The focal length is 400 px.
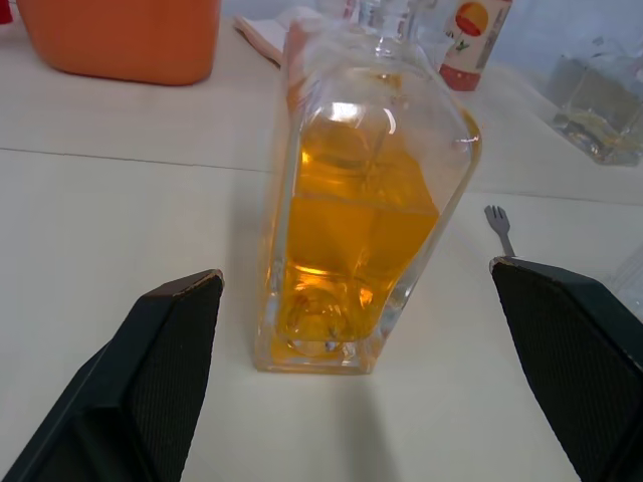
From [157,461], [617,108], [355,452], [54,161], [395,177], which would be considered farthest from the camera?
[617,108]

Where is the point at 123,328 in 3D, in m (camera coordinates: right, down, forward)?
(-0.033, 0.016, 0.067)

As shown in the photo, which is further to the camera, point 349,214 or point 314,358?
point 314,358

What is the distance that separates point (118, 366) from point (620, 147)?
19.01 inches

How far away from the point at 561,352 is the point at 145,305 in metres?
0.078

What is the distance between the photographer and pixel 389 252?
126 millimetres

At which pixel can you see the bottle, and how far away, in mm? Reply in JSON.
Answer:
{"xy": [363, 231], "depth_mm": 121}

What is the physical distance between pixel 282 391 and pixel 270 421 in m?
0.013

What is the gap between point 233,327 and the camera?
0.182 meters

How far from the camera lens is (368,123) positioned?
99mm

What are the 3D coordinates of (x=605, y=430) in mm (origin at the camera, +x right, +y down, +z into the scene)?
(46, 31, 63)

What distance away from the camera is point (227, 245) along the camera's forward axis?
223mm

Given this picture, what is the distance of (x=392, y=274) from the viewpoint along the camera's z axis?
0.131 meters

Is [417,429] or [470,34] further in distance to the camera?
[470,34]

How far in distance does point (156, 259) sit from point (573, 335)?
188mm

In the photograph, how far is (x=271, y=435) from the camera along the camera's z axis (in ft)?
0.490

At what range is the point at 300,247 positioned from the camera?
0.126m

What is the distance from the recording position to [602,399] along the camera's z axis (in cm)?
6.3
